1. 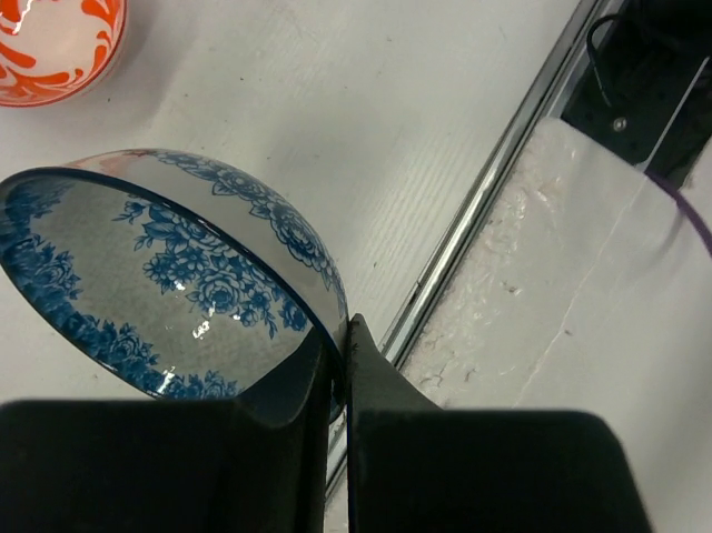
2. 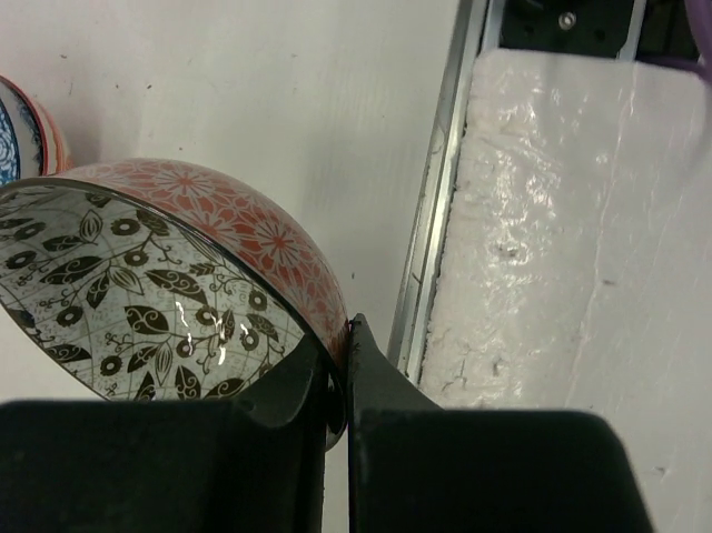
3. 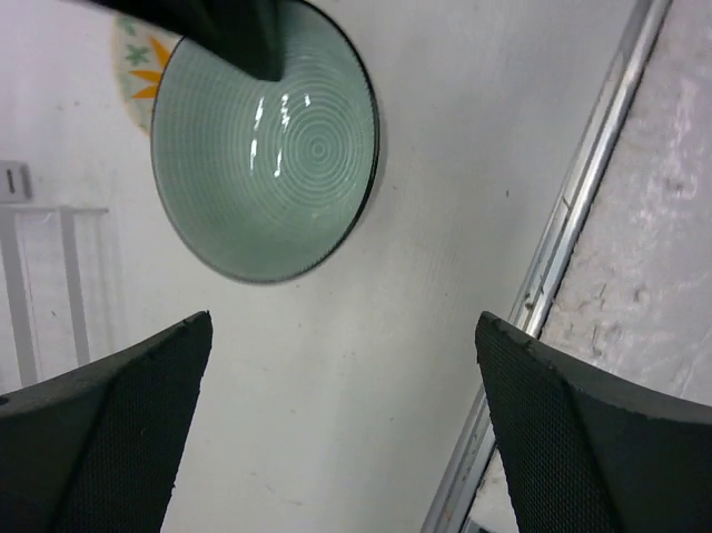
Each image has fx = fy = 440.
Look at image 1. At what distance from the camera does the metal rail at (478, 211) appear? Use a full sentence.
The estimated depth of the metal rail at (478, 211) from the camera is 12.2 inches.
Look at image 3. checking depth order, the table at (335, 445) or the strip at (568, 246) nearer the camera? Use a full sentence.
Out of the table at (335, 445) and the strip at (568, 246), closest to the camera is the strip.
